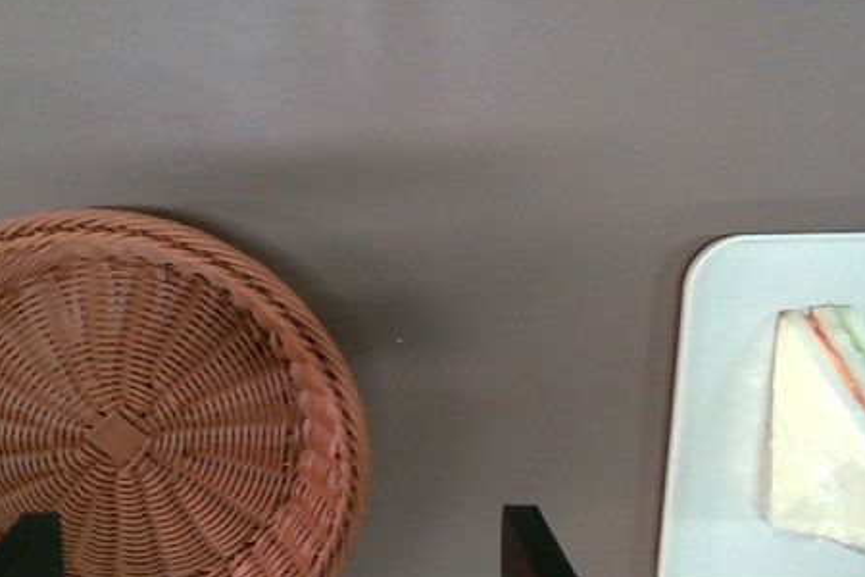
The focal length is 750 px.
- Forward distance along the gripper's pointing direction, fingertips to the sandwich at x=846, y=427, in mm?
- Looks like 243 mm.
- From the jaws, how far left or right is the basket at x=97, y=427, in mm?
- 132 mm left, roughly.
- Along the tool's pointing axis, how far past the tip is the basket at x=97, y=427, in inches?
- The basket at x=97, y=427: 11.2 in.
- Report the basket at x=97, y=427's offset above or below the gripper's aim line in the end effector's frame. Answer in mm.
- The gripper should go 109 mm down.
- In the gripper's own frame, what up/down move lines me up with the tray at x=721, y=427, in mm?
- It's 117 mm down in the gripper's frame.
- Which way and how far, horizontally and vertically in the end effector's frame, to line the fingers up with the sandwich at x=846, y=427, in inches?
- Move 12.0 in right and 3.7 in down.
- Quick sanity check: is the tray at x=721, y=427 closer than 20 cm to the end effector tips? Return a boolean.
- False
